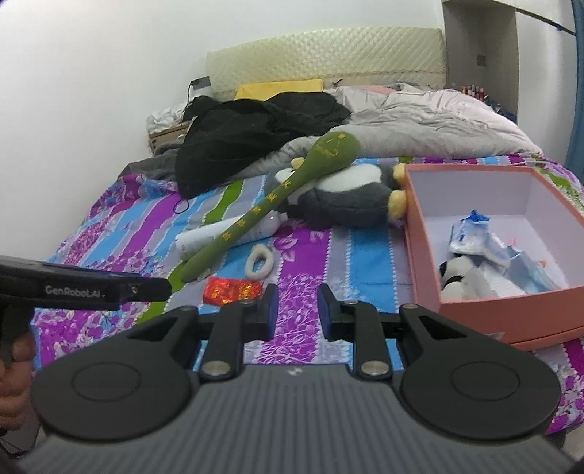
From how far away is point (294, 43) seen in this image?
5.470 ft

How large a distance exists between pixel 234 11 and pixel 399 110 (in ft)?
5.28

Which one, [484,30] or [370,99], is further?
[484,30]

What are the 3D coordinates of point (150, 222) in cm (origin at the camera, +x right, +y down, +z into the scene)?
(-40.9, -0.6, 68.4)

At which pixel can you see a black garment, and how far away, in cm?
(255, 127), 73.5 cm

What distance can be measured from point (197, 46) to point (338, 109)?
1.58 meters

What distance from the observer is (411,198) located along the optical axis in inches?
16.08

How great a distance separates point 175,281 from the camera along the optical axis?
0.48 metres

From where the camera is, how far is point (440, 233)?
1.570ft

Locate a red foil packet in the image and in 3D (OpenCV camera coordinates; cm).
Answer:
(231, 289), at (-10.9, 10.8, 43.6)

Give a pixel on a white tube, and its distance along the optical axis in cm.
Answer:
(211, 237), 51.9 cm

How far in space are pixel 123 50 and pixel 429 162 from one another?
2.05 m

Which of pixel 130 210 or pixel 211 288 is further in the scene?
pixel 130 210

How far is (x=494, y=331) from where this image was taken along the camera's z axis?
0.22 m

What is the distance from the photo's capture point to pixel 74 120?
1080 mm

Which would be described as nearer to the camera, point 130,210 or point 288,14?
point 130,210

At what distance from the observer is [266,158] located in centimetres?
77.9

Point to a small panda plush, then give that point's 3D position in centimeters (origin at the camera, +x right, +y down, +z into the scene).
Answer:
(456, 280), at (21.4, 7.5, 31.3)

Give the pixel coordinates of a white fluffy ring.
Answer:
(260, 263)

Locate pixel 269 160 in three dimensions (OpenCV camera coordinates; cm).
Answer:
(-7.9, -19.0, 77.5)

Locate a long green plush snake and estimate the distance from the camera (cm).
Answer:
[270,202], 51.2 cm

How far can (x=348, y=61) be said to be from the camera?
1690mm

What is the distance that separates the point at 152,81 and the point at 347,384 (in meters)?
2.34
